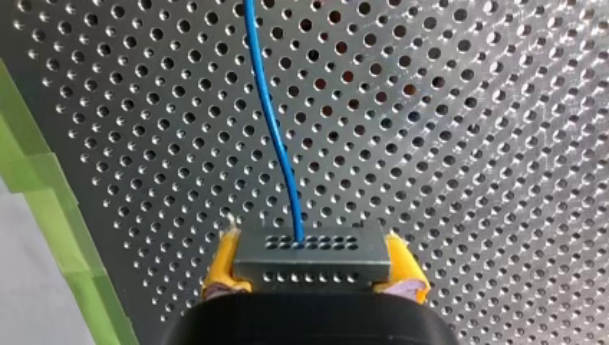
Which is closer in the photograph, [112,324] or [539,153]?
[539,153]

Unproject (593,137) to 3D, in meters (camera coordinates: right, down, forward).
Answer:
(0.211, -0.035, 0.318)

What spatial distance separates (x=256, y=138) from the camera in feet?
1.068

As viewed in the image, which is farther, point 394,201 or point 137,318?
point 137,318

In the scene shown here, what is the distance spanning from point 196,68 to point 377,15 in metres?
0.129

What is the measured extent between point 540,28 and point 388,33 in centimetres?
10.0

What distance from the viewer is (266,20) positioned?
0.292m

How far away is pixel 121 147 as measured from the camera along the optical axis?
0.332 m

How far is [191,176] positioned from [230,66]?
0.092 meters

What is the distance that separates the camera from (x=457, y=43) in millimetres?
294

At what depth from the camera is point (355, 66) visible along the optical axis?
0.992 ft

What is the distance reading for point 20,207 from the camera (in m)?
0.357

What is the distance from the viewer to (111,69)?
0.308 m

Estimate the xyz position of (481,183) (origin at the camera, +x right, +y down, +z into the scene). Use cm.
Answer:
(13.6, -0.1, 33.5)

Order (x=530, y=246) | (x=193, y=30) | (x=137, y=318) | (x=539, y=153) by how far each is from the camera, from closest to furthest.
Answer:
1. (x=193, y=30)
2. (x=539, y=153)
3. (x=530, y=246)
4. (x=137, y=318)

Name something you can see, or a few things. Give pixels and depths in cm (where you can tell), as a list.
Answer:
- connector (309, 250)
- bench (466, 108): 31.2 cm
- blue cable (277, 130)

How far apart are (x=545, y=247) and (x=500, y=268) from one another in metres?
0.038

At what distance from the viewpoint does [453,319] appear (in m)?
0.390
